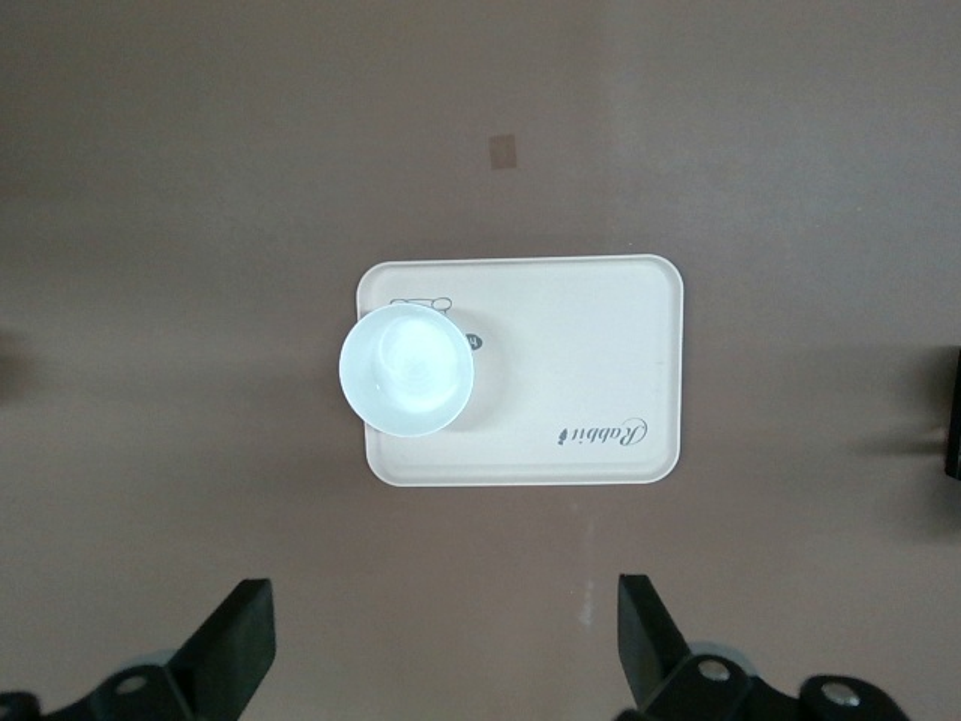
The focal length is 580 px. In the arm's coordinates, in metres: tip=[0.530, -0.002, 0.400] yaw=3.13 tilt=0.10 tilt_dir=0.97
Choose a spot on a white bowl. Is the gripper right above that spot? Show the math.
White bowl: pixel (406, 356)
Where the gripper would land: (498, 359)
Error right in the image ≈ -0.086 m
Error up in the image ≈ 0.006 m
Image right, in the arm's axes = (cos(yaw), sin(yaw)) = (cos(3.13), sin(3.13)) = (-1.000, 0.012)
Image up, in the arm's axes = (-sin(yaw), cos(yaw)) = (-0.012, -1.000)
Move = error right · image right + error up · image up = -0.086 · (-1.000, 0.012) + 0.006 · (-0.012, -1.000) = (0.086, -0.007) m
Goal = tip + move = (0.530, -0.002) + (0.086, -0.007) = (0.616, -0.009) m
Length of the move = √(0.086² + (-0.007)²) = 0.086 m
Lined up (within 0.02 m)? 0.086 ≥ 0.02, so no
